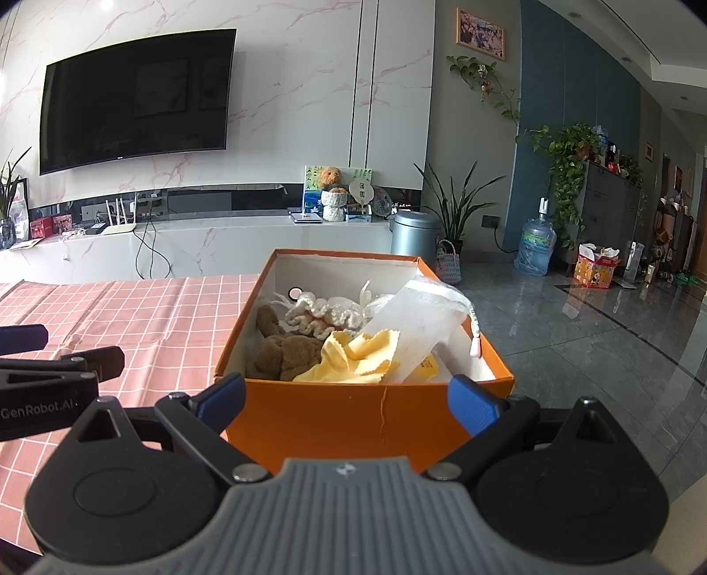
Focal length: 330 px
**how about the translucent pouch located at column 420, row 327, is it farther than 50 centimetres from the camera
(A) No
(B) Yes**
A

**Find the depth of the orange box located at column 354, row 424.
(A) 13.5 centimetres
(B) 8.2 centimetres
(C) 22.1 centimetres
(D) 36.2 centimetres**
C

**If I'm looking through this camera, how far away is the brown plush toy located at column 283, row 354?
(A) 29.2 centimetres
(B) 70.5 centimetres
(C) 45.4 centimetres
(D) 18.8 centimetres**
A

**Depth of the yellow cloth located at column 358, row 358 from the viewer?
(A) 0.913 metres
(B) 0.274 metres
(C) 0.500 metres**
B

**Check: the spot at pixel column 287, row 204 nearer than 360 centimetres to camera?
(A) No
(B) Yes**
B

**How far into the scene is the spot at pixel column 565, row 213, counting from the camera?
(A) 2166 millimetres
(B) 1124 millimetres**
A

